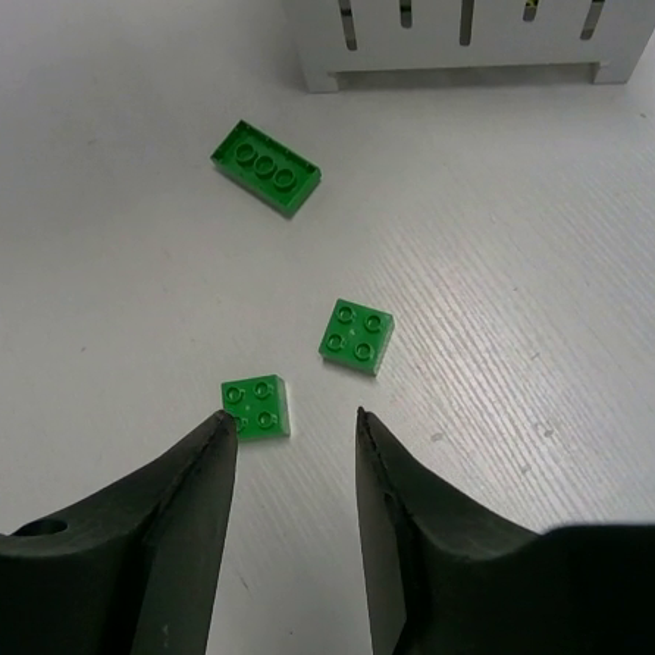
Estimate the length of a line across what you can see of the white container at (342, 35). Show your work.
True size ≈ 18.7 cm
Edge pixels: (298, 46), (645, 46)
Size in the image = 645 − 298 = 347 px
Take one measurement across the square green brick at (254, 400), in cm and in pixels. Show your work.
True size ≈ 3.2 cm
Edge pixels: (252, 378), (258, 438)
Size in the image = √((258 − 252)² + (438 − 378)²) = 60 px
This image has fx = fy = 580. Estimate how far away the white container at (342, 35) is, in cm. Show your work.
Depth = focal length × true size ÷ size in the image = 580 × 18.7 ÷ 347 = 31.3 cm
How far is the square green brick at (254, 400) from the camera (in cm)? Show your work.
Depth = focal length × true size ÷ size in the image = 580 × 3.2 ÷ 60 = 30.9 cm
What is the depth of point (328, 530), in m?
0.305
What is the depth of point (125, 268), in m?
0.362
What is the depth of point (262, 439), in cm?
32.2
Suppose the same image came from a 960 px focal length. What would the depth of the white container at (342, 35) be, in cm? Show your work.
Depth = focal length × true size ÷ size in the image = 960 × 18.7 ÷ 347 = 51.7 cm
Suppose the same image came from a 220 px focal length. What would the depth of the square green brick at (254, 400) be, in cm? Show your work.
Depth = focal length × true size ÷ size in the image = 220 × 3.2 ÷ 60 = 11.7 cm
